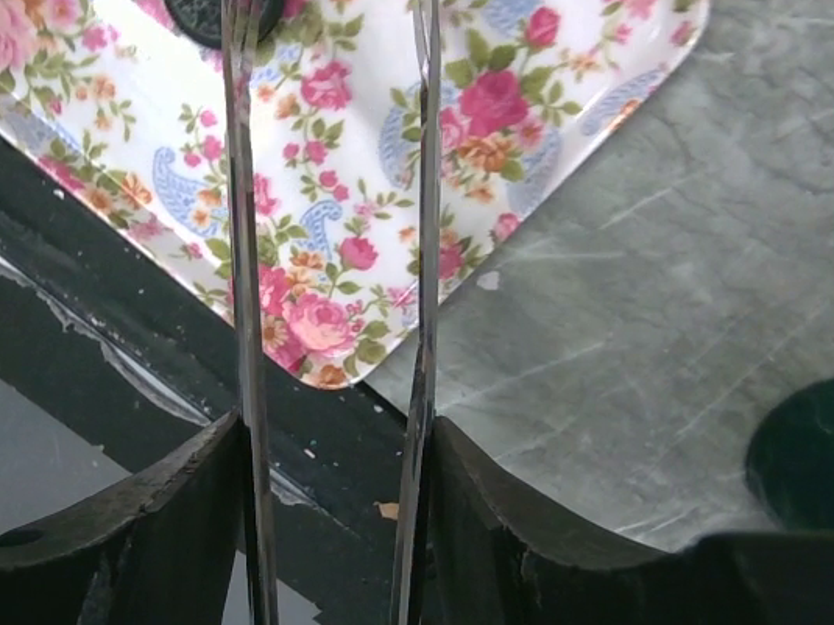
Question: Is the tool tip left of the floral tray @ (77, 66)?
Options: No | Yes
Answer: No

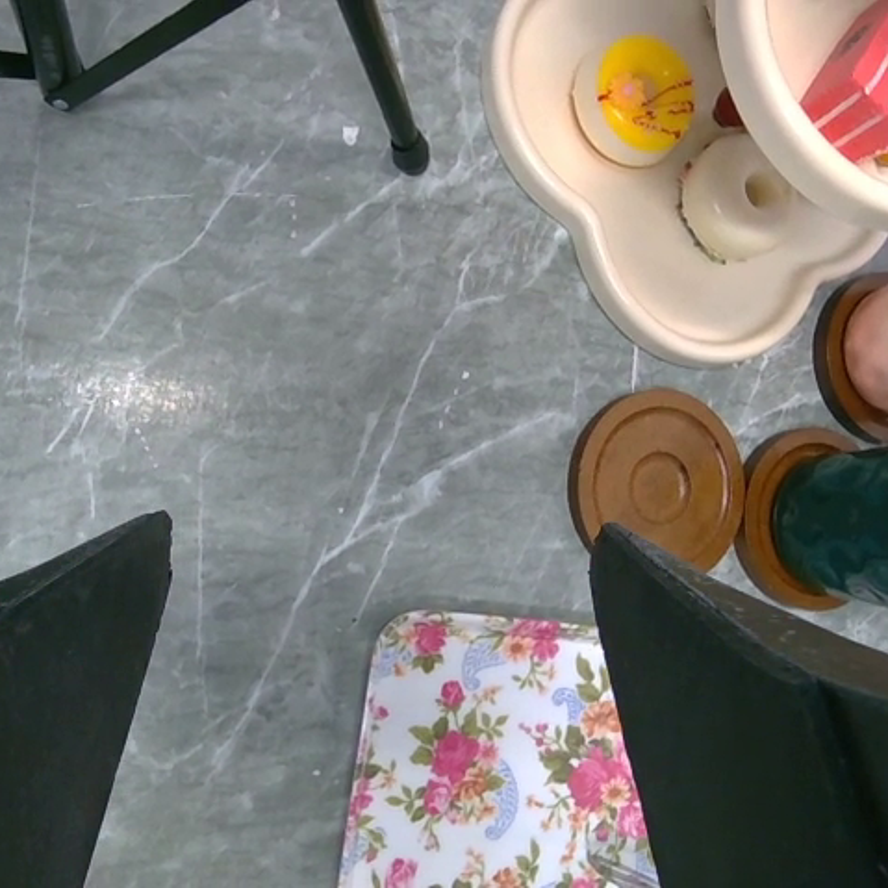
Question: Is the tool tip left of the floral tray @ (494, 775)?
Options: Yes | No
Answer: Yes

